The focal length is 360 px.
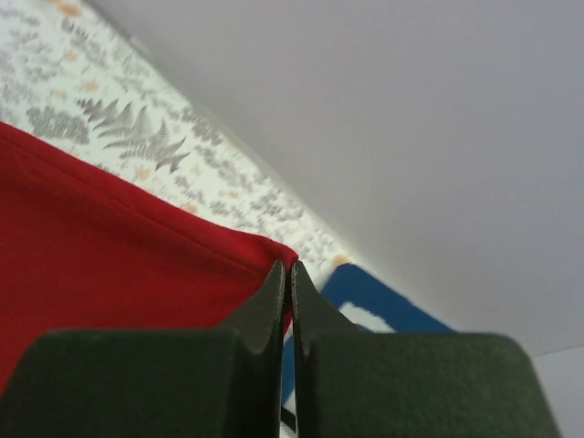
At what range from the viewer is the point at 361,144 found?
1.597 ft

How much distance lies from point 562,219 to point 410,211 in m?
0.174

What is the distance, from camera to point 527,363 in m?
0.033

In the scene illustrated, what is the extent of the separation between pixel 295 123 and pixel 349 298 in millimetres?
260

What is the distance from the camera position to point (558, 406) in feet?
1.447

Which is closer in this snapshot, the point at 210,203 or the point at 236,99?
the point at 210,203

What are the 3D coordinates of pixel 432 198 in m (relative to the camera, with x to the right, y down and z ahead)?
(0.187, -0.033, 0.476)

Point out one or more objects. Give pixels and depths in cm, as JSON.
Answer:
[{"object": "navy t-shirt", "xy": [383, 297], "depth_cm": 46.4}]

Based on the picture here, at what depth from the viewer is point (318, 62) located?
1.496 feet

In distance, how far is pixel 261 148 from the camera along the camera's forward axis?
0.578m

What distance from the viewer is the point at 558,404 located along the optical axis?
0.443 m

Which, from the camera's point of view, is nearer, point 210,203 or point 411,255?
point 210,203

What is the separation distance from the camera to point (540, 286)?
46.4cm

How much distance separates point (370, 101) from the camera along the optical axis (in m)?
0.449

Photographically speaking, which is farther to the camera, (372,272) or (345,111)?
(372,272)

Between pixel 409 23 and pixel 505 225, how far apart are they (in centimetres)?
26.7

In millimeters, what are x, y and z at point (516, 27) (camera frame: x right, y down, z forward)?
(214, -187, 339)

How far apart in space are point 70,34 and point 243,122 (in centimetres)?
27.8
